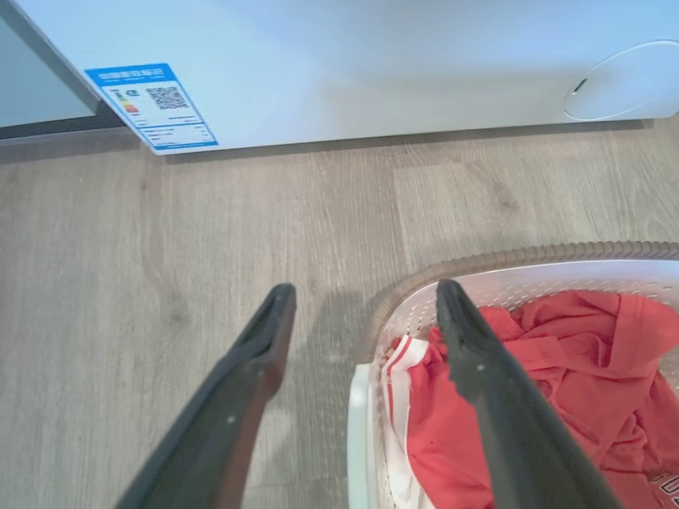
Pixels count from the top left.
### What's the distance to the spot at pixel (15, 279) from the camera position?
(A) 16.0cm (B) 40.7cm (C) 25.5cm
(B)

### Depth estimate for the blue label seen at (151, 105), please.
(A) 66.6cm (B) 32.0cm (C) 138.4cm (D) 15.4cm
(B)

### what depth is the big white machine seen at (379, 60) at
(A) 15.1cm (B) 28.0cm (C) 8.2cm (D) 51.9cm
(B)

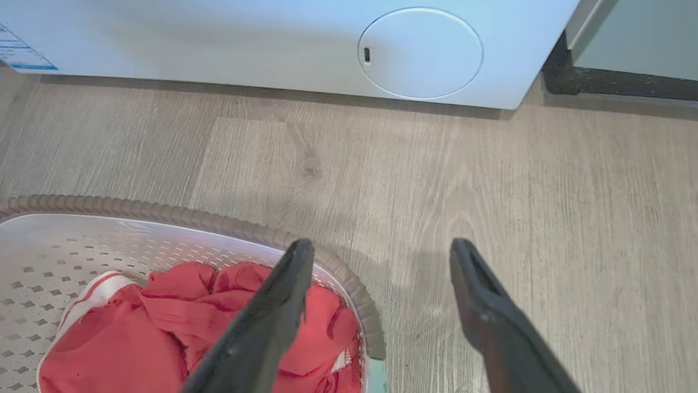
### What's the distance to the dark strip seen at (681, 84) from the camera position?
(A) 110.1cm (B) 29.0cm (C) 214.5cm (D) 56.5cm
(B)

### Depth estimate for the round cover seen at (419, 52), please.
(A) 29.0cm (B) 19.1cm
(A)

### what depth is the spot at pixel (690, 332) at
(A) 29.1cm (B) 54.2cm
(A)

